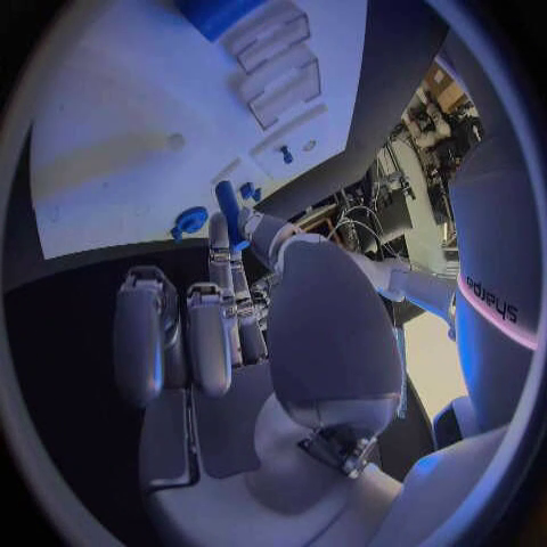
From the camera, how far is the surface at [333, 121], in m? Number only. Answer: 0.175
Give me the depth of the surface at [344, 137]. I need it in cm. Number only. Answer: 22.5
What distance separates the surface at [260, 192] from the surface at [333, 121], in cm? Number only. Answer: 16.5
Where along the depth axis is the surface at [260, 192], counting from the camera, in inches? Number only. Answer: 11.1
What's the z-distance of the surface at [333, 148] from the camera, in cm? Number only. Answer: 25.3
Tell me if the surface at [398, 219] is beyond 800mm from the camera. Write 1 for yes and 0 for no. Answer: 1
